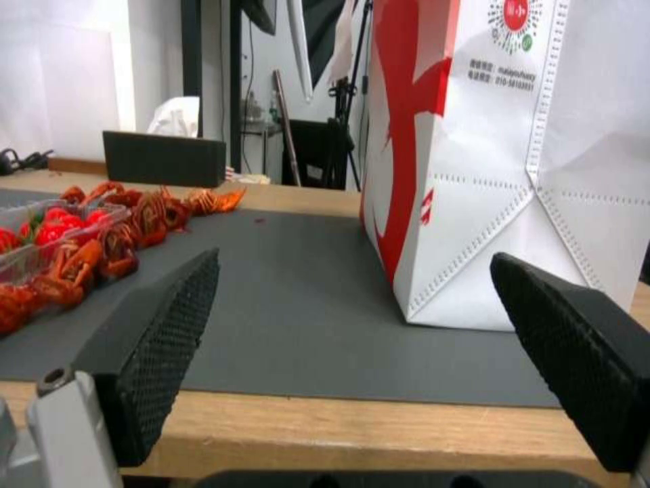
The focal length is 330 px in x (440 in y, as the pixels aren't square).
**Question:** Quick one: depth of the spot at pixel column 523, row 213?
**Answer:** ~0.268 m

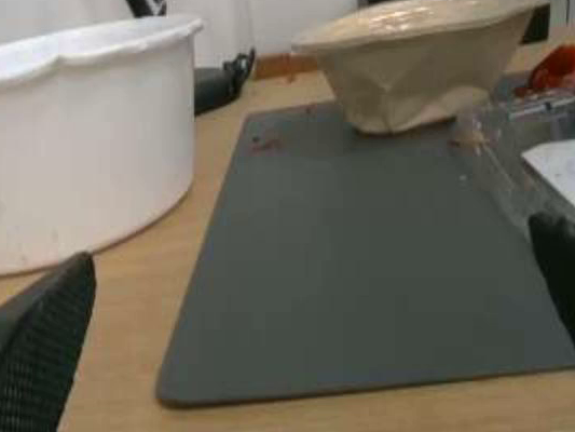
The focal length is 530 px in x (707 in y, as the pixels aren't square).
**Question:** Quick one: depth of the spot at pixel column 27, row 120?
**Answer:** ~0.274 m

